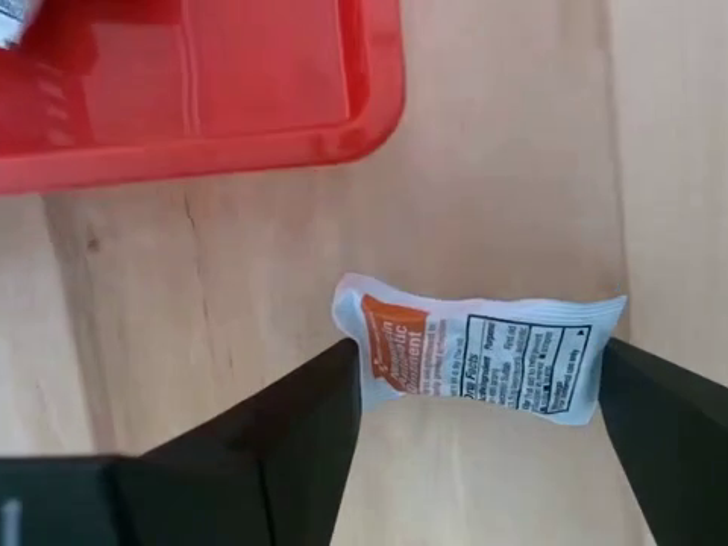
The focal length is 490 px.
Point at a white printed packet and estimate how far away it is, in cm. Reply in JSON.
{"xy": [504, 354], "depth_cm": 9.9}
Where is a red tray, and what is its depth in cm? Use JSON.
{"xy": [147, 90], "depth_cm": 11.3}
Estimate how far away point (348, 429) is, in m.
0.09
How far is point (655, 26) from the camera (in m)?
0.12
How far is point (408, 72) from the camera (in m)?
0.12
